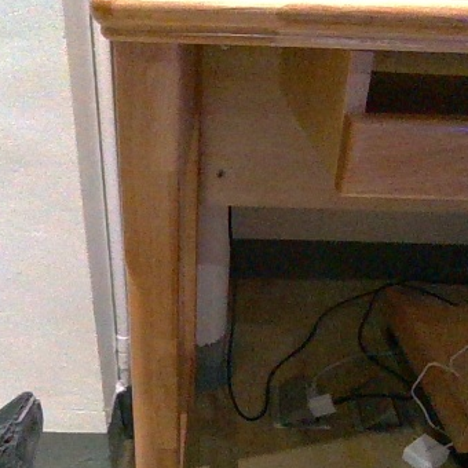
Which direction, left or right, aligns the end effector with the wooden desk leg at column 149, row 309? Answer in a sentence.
To grasp the wooden desk leg at column 149, row 309, the jaws have to slide left.

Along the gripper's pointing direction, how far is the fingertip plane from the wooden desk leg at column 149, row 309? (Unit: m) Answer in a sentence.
In the pointing direction, the distance still to close between the jaws and the wooden desk leg at column 149, row 309 is 0.264 metres.

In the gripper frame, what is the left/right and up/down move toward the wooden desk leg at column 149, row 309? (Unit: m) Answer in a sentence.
The in-plane displacement from the gripper axis to the wooden desk leg at column 149, row 309 amounts to 0.052 metres to the left and 0.133 metres down.

